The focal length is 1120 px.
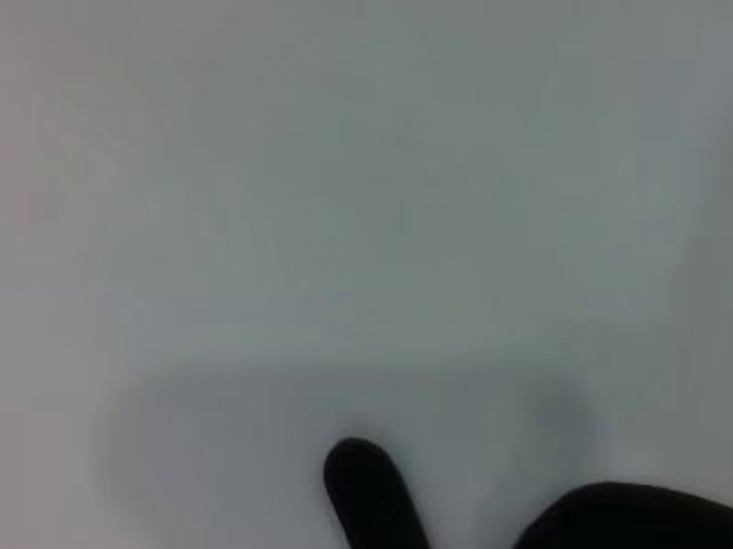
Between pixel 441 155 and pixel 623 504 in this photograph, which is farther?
pixel 441 155

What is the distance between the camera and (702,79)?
267 millimetres

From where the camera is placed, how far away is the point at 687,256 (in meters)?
0.255

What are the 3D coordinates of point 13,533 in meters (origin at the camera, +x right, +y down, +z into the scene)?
(-0.077, 0.057, 0.254)

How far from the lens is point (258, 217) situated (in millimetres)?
270

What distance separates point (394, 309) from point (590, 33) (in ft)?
0.279

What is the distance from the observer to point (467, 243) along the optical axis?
0.262 meters

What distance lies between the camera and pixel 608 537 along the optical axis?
232 millimetres

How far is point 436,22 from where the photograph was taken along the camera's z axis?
0.280m

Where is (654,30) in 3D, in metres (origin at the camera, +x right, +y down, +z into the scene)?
(0.071, -0.060, 0.273)

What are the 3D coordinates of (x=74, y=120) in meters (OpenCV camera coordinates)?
(-0.072, -0.038, 0.283)

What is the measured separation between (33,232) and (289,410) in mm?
77

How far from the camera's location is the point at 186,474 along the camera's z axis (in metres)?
0.253

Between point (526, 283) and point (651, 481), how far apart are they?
52mm

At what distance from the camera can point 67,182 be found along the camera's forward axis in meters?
0.278

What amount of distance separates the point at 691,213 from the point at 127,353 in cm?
13.5

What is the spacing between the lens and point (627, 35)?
0.896 feet

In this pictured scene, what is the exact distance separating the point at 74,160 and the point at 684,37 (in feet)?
0.500

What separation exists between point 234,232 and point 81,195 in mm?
39

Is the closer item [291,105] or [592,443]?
[592,443]
